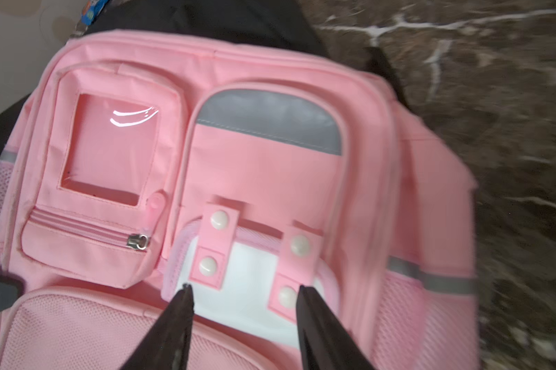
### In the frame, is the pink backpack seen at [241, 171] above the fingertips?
yes

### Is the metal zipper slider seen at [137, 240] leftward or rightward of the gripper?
left

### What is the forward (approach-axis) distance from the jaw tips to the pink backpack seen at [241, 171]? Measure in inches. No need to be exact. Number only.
3

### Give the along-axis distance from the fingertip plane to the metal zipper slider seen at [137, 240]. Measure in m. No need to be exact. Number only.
0.07

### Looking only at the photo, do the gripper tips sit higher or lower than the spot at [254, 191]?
lower

